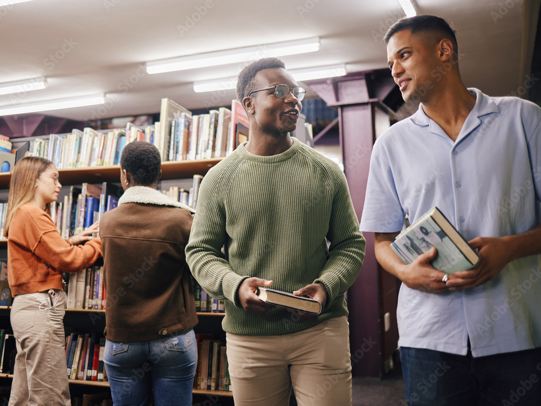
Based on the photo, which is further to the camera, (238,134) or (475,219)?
(238,134)

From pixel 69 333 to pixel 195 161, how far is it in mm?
1634

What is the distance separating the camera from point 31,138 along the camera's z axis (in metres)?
3.97

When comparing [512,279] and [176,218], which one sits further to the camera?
[176,218]

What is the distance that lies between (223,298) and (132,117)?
6380 millimetres

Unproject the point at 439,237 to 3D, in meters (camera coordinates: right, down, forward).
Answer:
(0.41, 0.08, 1.05)

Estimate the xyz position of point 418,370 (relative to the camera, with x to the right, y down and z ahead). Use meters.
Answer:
(0.40, 0.45, 1.15)

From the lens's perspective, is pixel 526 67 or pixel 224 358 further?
pixel 526 67

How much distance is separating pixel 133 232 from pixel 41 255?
99 cm

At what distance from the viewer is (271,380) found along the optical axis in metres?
1.36

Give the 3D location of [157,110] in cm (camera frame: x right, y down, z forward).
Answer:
(-183, -149, 696)

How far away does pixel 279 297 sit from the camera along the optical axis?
1209mm

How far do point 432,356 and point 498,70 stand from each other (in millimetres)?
5498

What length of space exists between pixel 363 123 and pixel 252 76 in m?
3.85

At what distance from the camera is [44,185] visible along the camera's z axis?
112 inches

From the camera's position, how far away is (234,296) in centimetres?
130

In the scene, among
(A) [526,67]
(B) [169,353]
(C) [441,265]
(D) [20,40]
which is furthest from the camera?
(A) [526,67]

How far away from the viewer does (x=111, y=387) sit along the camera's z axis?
1935 millimetres

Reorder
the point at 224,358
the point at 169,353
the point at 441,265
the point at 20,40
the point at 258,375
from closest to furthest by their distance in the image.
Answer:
the point at 441,265 < the point at 258,375 < the point at 169,353 < the point at 224,358 < the point at 20,40

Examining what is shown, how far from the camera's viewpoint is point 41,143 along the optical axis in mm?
3516

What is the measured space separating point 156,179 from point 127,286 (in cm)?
59

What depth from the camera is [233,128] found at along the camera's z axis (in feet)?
9.77

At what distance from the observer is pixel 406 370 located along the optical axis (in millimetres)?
1192
